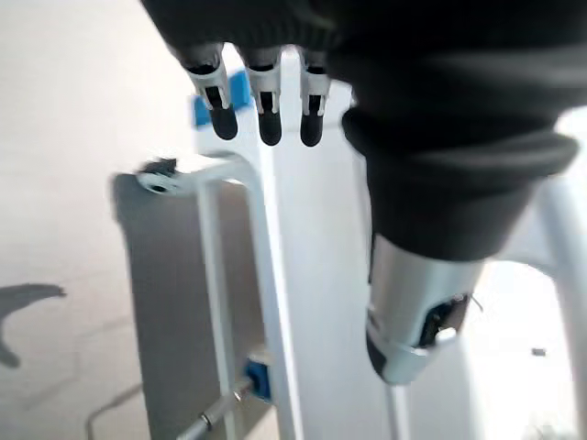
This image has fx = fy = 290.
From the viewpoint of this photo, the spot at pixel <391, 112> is 6.4 centimetres away.
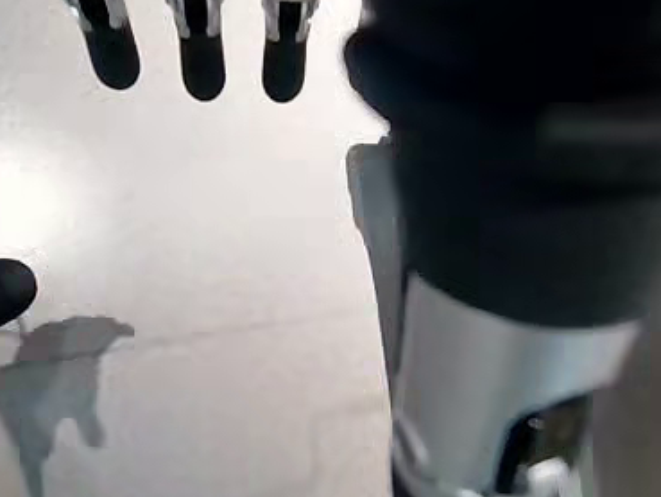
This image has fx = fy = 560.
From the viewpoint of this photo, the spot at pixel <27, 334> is 56.5 centimetres away.
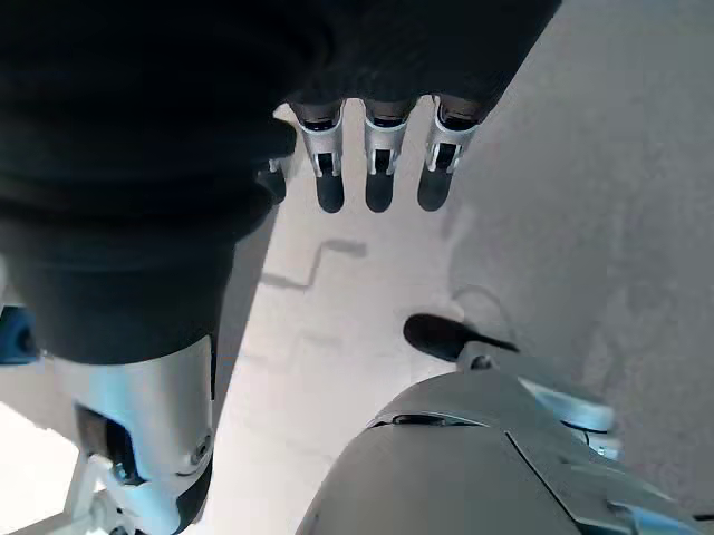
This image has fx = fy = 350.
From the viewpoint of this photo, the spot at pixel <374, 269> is 63.2 centimetres away.
